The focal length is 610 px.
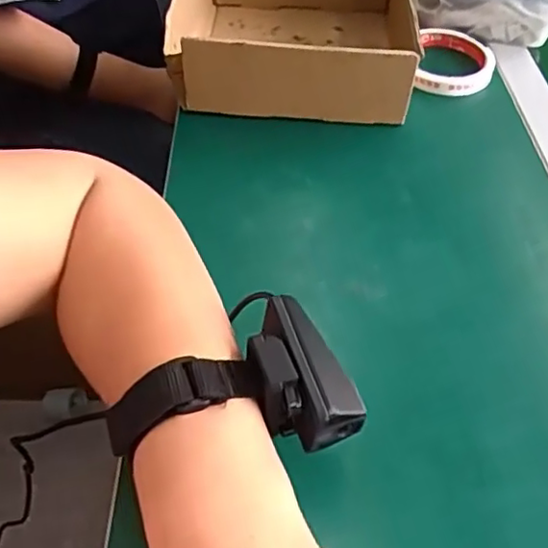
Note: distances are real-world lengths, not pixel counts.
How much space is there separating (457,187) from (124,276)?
0.839 ft

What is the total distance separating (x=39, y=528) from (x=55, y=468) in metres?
0.079

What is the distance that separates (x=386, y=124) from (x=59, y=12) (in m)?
0.475

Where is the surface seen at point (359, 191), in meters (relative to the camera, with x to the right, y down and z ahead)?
(0.064, -0.062, 0.441)

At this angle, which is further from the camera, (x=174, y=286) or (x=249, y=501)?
(x=174, y=286)

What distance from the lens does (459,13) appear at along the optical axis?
1.844 ft

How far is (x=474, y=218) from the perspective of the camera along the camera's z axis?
1.422 ft

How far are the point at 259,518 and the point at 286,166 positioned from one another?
0.924 feet

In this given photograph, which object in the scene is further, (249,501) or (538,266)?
(538,266)

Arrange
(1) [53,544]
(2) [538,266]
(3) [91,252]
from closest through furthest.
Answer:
(3) [91,252] < (2) [538,266] < (1) [53,544]

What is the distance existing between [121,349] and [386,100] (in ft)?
0.932

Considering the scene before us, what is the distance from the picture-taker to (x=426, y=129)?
49.3 centimetres

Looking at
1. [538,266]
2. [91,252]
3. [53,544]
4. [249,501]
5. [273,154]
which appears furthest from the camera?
[53,544]

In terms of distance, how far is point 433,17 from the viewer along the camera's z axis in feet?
1.850

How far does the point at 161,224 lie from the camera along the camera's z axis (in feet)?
1.165

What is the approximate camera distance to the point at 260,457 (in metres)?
0.257

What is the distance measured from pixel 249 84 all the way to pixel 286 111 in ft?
0.140

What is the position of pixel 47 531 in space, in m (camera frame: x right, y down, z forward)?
(-0.323, 0.364, 0.969)

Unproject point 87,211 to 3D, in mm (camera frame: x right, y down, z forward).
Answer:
(-99, -36, 334)

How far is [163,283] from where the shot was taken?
345 mm

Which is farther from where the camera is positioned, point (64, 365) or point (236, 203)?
point (64, 365)

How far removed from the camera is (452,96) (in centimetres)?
52.4

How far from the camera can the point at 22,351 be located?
42.08 inches
